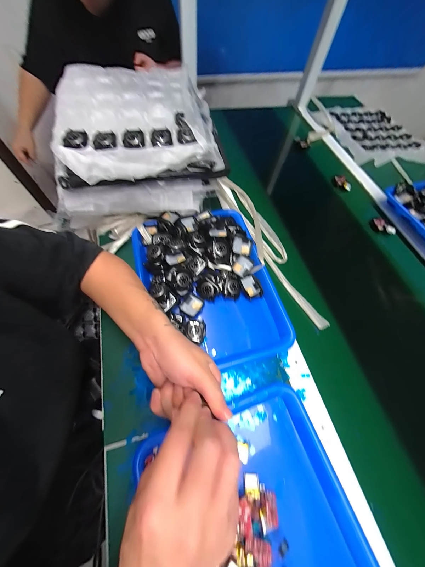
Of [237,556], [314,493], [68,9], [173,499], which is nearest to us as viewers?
[173,499]

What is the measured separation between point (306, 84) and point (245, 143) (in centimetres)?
25.7

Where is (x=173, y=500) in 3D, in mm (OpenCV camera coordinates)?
(-25, 141, 133)

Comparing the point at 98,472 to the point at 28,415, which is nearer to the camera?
the point at 28,415

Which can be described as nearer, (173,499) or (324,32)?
(173,499)

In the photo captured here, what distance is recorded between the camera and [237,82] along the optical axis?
1.19 m

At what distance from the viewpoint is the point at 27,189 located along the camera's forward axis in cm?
109.2

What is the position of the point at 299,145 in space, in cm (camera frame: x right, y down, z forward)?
(28.5, -45.0, 66.6)

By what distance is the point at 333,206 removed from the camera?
0.58 m

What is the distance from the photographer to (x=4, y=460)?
209 mm

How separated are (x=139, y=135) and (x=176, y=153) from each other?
2.92 inches

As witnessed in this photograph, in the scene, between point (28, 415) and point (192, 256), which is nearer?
point (28, 415)

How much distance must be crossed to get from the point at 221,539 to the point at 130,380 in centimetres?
23.8

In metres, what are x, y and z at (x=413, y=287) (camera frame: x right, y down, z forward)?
(0.600, 0.013, 0.610)

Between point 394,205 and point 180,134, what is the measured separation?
1.827ft

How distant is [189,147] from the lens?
1.223ft

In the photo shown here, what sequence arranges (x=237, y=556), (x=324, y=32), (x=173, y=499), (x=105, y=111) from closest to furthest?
(x=173, y=499) → (x=237, y=556) → (x=105, y=111) → (x=324, y=32)

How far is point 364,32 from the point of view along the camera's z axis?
83.2 cm

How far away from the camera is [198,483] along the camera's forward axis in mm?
136

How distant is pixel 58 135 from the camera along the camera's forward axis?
1.163 feet

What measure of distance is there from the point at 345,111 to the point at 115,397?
1140 mm

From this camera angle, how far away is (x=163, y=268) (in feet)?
1.33

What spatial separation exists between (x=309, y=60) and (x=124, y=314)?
921 mm
